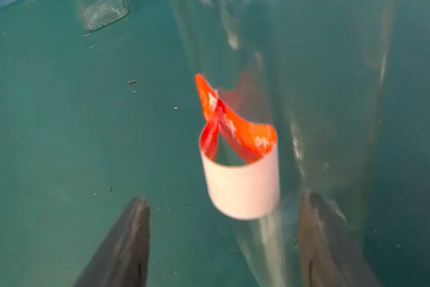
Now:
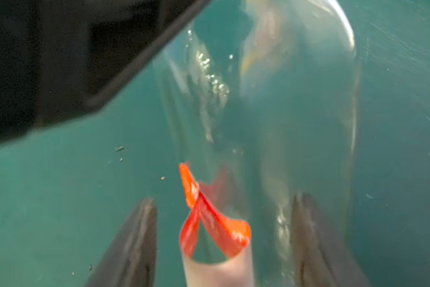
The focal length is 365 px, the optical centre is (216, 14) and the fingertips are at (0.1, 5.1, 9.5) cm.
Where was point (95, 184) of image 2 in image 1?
[110, 114]
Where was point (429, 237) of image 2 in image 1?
out of view
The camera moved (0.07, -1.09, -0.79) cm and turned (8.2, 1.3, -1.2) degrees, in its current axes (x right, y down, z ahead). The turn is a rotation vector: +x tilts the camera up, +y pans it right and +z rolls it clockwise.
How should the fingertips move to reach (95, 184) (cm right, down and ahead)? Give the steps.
Match in image 1: (110, 114)
Lens distortion: small, but non-square pixels can throw off triangulation
Depth by eye ≈ 32.0 cm
Right of the camera ≈ -10.7 cm
Down from the camera ≈ 13.9 cm
From the fingertips = (right, down, depth) - fingertips = (-10.7, 13.9, 32.0) - (0.1, 5.1, 9.5) = (-10.8, 8.8, 22.5) cm
Would closing now pinch that exact spot? no
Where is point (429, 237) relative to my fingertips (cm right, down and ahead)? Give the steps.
Match in image 1: out of view, so can't triangulate
Depth by eye ≈ 24.5 cm
Right of the camera ≈ 14.3 cm
Down from the camera ≈ 14.0 cm
From the fingertips = (right, down, depth) - fingertips = (14.3, 14.0, 24.5) - (0.1, 5.1, 9.5) = (14.2, 8.9, 15.0) cm
Would closing now pinch that exact spot? no
